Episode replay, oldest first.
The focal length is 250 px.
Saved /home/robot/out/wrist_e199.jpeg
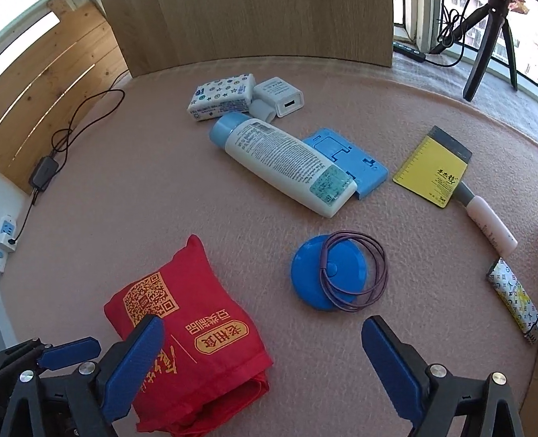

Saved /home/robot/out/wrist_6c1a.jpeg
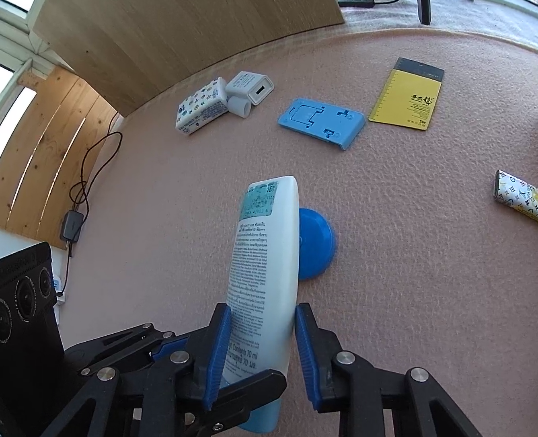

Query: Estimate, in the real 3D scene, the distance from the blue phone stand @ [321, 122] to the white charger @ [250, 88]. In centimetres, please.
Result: 9.7 cm
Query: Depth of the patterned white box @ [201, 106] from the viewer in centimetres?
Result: 26.9 cm
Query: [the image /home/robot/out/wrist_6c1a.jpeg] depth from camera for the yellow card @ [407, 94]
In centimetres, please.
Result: 17.3 cm
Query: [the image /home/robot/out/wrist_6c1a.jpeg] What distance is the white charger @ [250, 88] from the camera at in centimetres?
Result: 24.3 cm
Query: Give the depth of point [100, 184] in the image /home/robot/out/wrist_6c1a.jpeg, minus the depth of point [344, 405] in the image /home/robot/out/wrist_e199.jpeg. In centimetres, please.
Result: 32.7 cm
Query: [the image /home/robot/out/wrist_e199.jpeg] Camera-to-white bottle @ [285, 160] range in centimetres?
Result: 18.5 cm
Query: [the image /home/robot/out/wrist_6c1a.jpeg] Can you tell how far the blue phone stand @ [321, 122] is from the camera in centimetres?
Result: 19.9 cm
